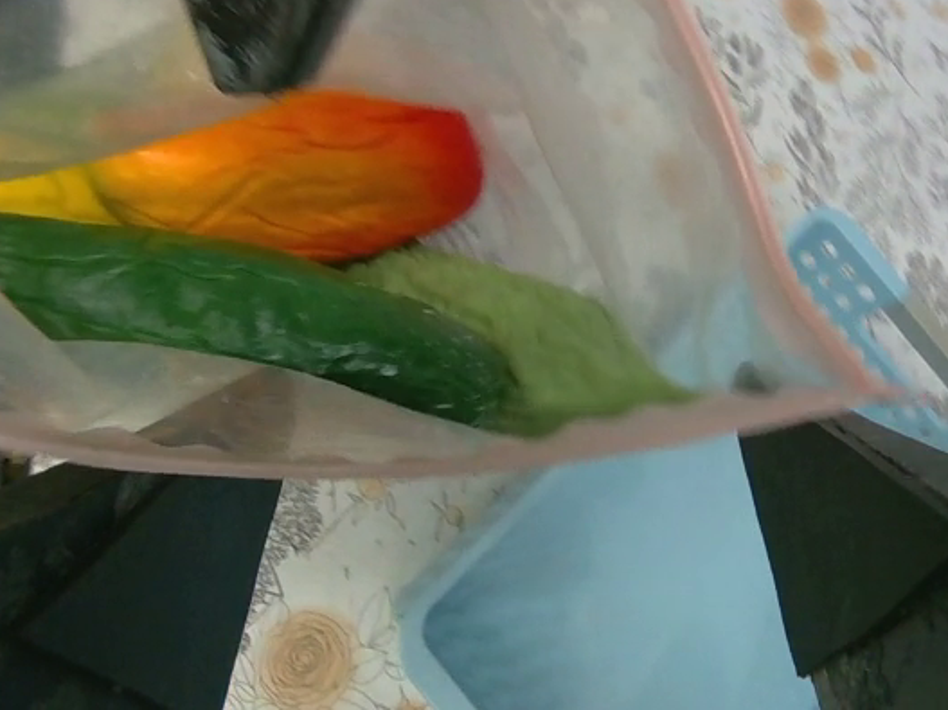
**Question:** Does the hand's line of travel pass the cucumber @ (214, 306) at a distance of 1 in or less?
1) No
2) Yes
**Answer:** 1

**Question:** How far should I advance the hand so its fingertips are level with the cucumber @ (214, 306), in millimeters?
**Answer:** 14 mm

